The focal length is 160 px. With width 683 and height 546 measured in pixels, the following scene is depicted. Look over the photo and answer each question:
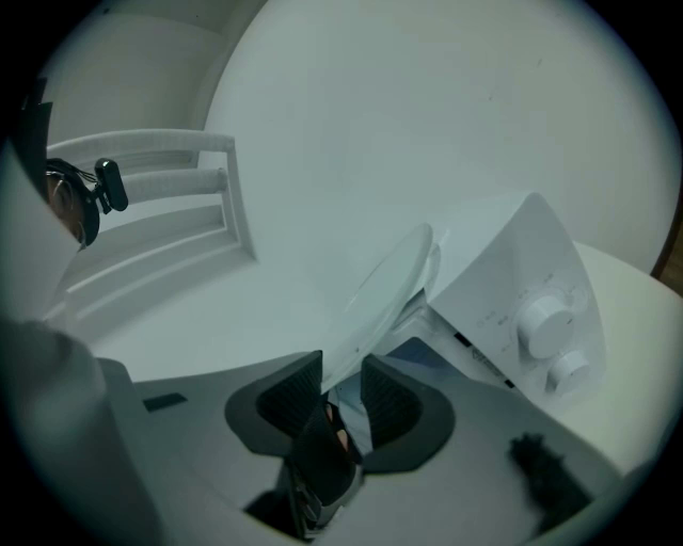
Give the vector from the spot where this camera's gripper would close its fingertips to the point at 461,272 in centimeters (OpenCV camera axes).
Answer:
(7.3, -5.4, -2.7)

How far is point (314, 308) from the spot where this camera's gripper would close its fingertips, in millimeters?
653

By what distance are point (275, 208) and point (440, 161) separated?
0.609 m

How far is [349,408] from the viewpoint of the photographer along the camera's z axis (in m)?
0.306

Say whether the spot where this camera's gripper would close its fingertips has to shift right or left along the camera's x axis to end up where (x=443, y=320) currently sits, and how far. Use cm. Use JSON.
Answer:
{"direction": "right", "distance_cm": 9.4}

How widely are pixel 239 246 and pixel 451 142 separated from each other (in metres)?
1.046

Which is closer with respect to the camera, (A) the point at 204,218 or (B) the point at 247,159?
(B) the point at 247,159

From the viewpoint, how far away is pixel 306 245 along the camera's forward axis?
620mm

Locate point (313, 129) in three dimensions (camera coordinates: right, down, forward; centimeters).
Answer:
(-10.2, -48.4, 42.7)

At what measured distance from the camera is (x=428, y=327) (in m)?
0.134

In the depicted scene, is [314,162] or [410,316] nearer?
[410,316]

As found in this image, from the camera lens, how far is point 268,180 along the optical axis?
0.585 m

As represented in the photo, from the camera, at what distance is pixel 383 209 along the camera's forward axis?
441 millimetres

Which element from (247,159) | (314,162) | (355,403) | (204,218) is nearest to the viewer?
(355,403)

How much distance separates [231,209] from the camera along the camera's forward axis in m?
0.776

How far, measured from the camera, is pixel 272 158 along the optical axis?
0.536m

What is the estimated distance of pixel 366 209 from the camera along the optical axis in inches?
18.27

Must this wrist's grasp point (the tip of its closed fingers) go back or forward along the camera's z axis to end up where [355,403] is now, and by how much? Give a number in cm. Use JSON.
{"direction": "forward", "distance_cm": 21.3}

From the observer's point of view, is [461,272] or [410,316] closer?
[461,272]

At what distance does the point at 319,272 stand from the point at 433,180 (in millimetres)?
497

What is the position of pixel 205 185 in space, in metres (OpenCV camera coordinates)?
(-0.732, -0.472, 0.632)

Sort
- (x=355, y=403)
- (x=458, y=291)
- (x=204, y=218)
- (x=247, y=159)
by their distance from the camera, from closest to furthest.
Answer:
1. (x=458, y=291)
2. (x=355, y=403)
3. (x=247, y=159)
4. (x=204, y=218)

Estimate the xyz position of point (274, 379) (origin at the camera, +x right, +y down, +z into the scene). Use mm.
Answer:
(-33, 50, 65)

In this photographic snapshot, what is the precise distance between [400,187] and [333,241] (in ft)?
0.916

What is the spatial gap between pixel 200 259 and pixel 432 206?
999 millimetres

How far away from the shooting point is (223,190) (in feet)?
2.428

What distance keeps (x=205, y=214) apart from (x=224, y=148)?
1.318 feet
